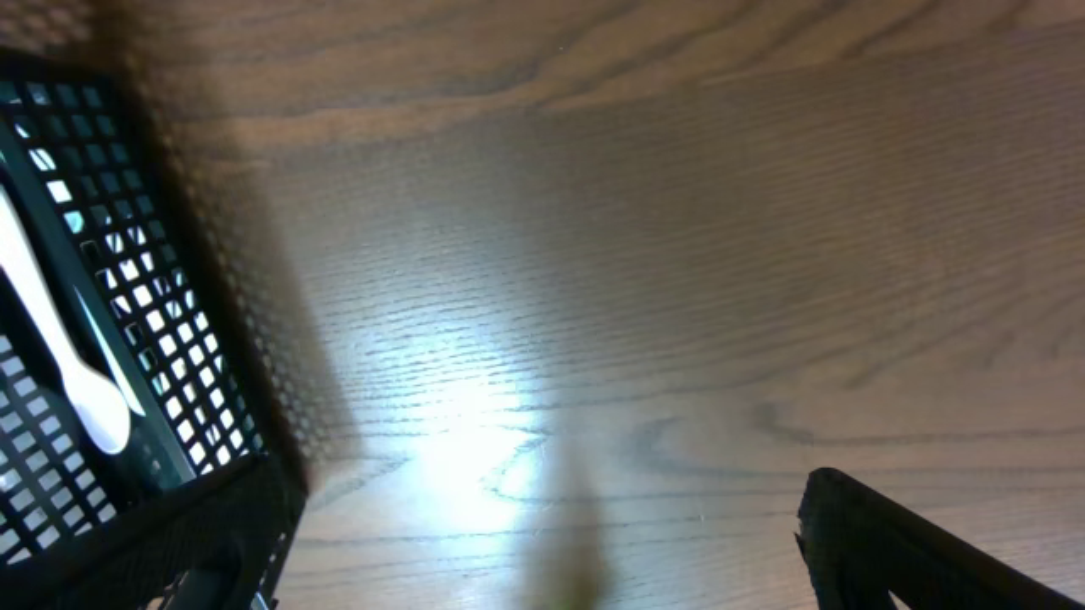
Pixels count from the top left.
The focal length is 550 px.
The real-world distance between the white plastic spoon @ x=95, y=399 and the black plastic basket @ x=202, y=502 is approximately 11.8 inches.
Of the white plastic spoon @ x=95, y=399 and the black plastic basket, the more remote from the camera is the white plastic spoon.
